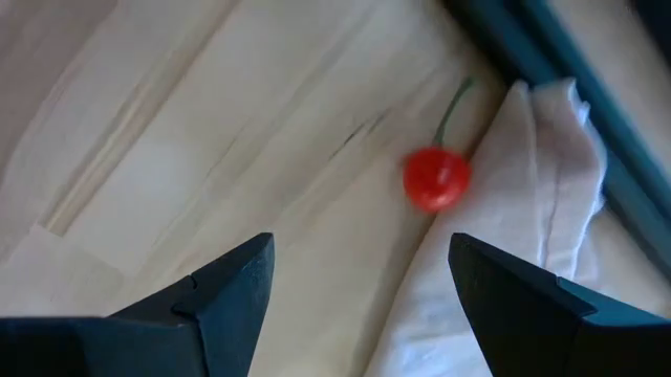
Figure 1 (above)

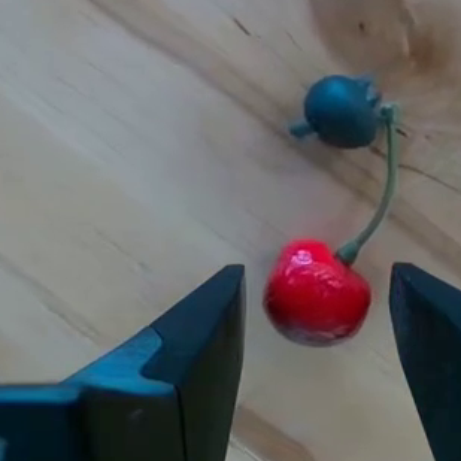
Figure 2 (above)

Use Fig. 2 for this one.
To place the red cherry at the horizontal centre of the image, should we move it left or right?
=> left
